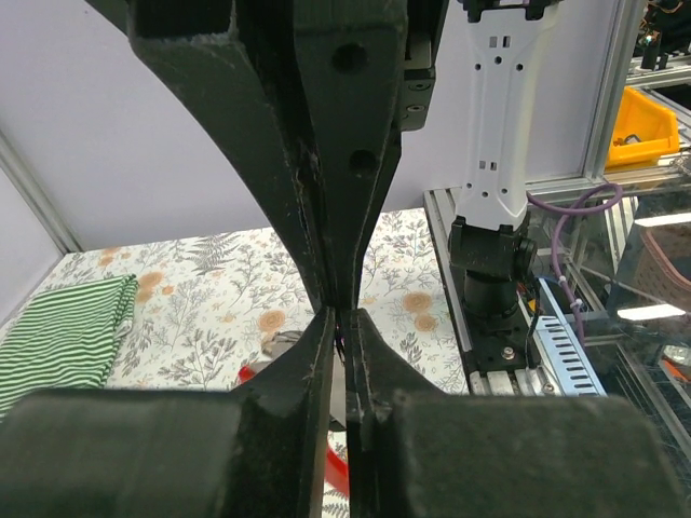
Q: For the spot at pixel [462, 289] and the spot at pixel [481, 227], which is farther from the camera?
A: the spot at pixel [462, 289]
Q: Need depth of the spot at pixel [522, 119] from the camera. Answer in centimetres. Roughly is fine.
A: about 36 cm
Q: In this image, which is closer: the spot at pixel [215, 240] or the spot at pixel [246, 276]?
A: the spot at pixel [246, 276]
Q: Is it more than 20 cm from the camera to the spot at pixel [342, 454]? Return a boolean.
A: true
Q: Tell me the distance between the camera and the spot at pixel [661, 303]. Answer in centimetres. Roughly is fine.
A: about 50 cm
